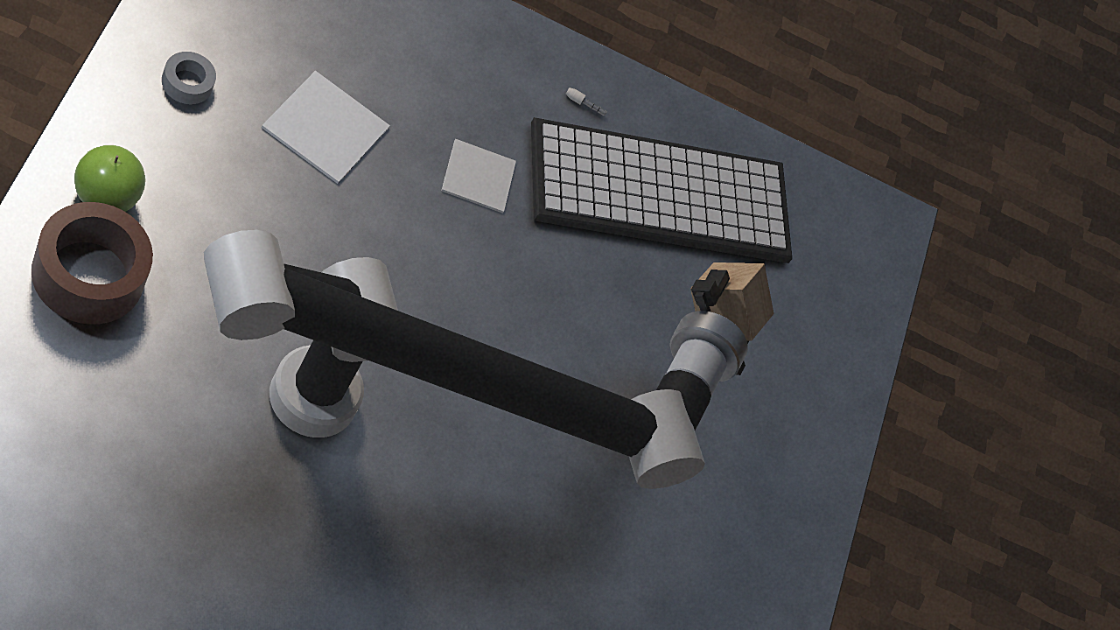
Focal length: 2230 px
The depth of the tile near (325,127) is 2.36 m.
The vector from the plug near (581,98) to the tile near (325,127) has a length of 0.31 m.
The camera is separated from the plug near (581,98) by 2.49 m.
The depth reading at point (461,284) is 2.33 m.
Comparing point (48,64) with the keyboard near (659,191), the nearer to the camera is the keyboard near (659,191).
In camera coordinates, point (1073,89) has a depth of 3.98 m.
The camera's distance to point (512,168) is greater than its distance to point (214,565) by 0.35 m.
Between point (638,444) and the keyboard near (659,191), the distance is 0.44 m.
